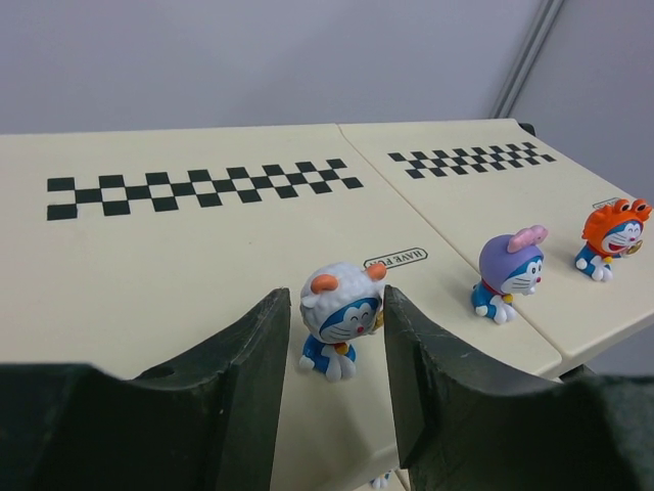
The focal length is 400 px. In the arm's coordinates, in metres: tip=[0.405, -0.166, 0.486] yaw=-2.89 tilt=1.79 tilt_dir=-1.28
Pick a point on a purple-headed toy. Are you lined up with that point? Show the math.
Purple-headed toy: pixel (509, 258)
Going straight down, the gripper lands at: (334, 297)
Offset right in the picture ~ 0.079 m
Offset up in the picture ~ 0.032 m
Picture right, in the arm's axes = (cos(yaw), sin(yaw)) = (cos(-2.89), sin(-2.89)) = (-0.969, -0.249)
Picture up, in the arm's axes = (-sin(yaw), cos(yaw)) = (0.249, -0.969)
Move = offset right * picture right + offset up * picture up = 0.079 * (-0.969, -0.249) + 0.032 * (0.249, -0.969) = (-0.069, -0.051) m
Goal = tip + move = (0.405, -0.166) + (-0.069, -0.051) = (0.336, -0.217) m
Length of the move = sqrt((-0.069)**2 + (-0.051)**2) = 0.086 m
Lined up (within 0.02 m)? 0.086 >= 0.02, so no
